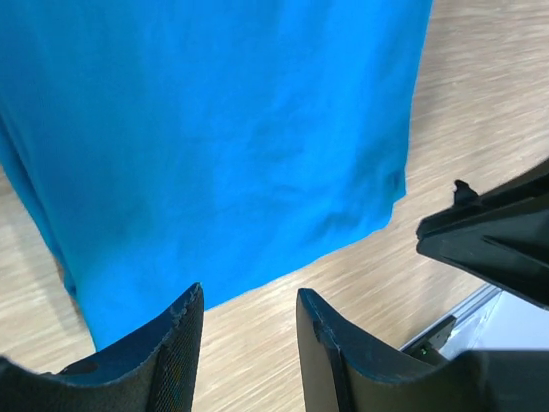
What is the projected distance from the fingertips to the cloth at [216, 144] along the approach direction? Around 6.2 cm.
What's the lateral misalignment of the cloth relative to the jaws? 1.6 cm to the left.
